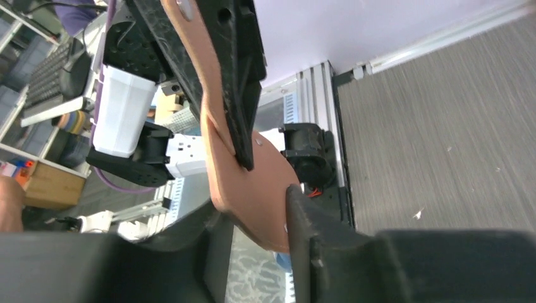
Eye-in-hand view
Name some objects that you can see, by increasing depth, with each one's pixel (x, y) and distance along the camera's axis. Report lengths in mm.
- black computer mouse: [73, 77], 498 mm
- black keyboard: [61, 77], 503 mm
- cardboard box: [48, 187], 2933 mm

